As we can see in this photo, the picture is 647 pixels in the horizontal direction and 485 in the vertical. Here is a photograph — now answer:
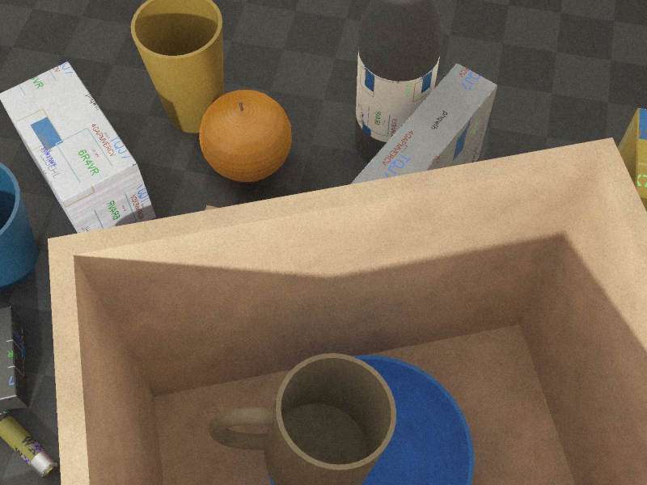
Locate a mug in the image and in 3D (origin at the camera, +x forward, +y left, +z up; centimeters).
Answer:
[319,421], at (55.4, 0.2, -11.8)

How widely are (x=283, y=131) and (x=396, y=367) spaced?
21.0 cm

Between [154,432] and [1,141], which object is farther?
[1,141]

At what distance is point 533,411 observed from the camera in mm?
603

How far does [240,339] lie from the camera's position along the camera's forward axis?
21.82 inches

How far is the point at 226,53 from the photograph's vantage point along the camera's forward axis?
77.2 cm

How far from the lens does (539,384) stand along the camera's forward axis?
0.61 m

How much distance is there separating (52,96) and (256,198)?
0.580 feet

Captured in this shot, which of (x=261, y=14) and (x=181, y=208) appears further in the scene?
(x=261, y=14)

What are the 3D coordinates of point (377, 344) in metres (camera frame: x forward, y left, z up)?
(0.612, -0.039, -0.074)

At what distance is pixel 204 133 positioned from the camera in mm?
664

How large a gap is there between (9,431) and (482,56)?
50.4 cm

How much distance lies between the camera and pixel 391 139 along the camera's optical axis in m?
0.60

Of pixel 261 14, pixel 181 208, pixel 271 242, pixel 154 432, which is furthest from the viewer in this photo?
pixel 261 14

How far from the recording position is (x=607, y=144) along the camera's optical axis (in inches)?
17.74

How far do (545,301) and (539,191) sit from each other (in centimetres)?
13.0

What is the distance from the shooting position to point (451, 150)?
24.45 inches

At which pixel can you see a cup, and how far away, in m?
(185,73), 0.649 m

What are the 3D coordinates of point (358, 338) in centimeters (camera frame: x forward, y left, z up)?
(59.4, -2.5, -6.7)
